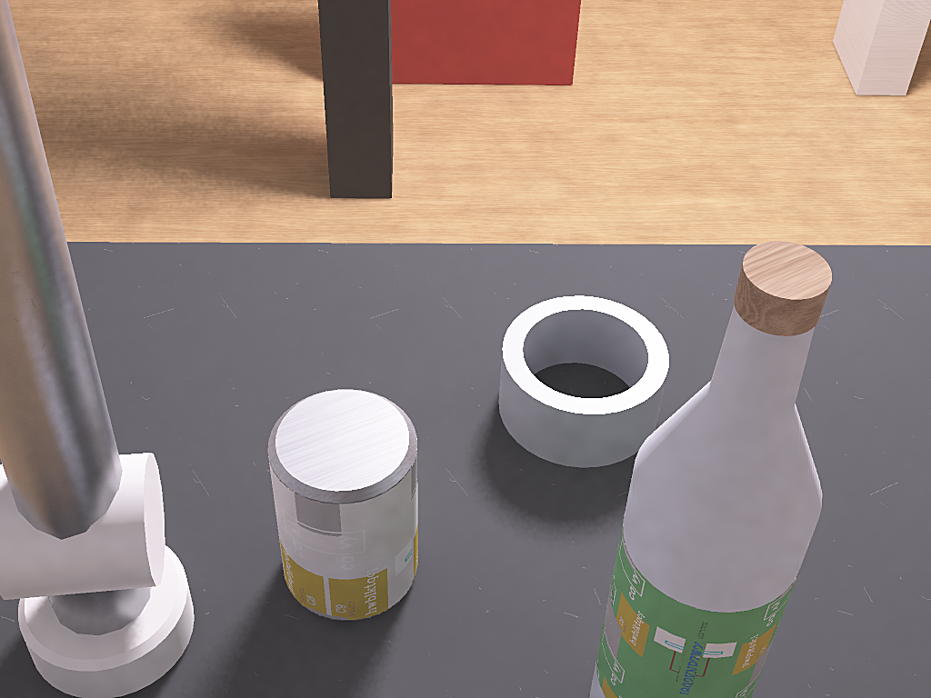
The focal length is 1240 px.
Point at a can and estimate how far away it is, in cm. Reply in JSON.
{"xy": [345, 503], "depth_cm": 58.9}
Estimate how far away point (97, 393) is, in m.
0.531
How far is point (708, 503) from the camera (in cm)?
46.9
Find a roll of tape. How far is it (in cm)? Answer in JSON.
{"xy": [592, 344], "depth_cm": 79.3}
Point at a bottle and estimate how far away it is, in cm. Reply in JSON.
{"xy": [721, 503], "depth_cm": 46.7}
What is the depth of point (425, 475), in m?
0.738
